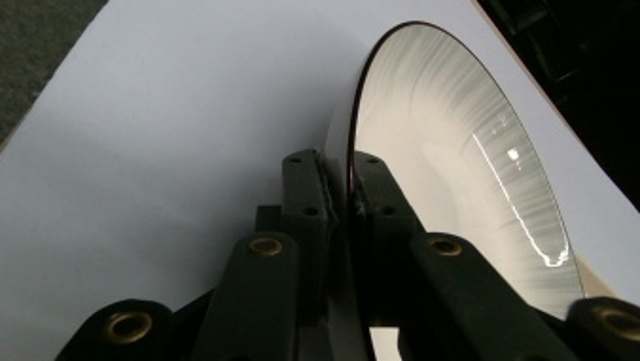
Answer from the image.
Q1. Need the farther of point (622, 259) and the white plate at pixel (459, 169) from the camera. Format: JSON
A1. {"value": "point (622, 259)"}

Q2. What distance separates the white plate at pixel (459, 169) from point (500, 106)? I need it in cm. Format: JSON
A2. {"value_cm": 4.3}

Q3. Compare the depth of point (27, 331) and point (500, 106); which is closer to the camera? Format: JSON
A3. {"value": "point (27, 331)"}

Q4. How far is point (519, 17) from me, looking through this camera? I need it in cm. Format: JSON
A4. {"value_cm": 129.1}

